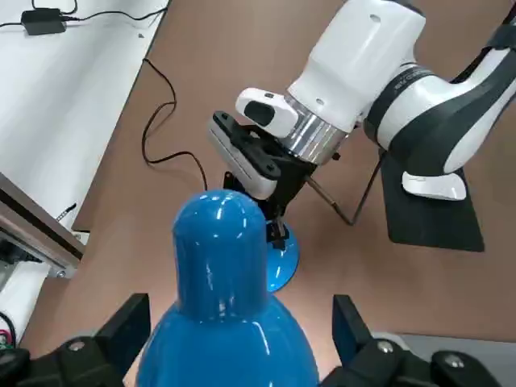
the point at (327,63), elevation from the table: 27.8 cm
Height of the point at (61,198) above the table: 0.0 cm
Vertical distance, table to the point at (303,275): 0.0 cm
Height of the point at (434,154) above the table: 22.7 cm
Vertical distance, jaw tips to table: 31.2 cm
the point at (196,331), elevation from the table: 32.7 cm
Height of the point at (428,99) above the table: 25.5 cm
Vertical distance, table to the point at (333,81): 26.7 cm
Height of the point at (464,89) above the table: 26.9 cm
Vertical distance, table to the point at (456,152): 23.2 cm
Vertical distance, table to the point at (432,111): 25.3 cm
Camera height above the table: 47.2 cm
